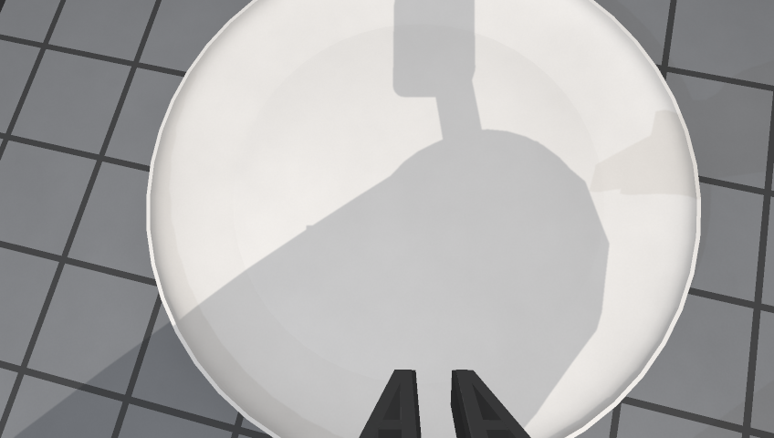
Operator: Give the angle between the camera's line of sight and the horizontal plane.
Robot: around 78°
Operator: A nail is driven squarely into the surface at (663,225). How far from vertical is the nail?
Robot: around 21°
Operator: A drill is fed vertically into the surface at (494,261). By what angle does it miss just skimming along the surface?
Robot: around 90°
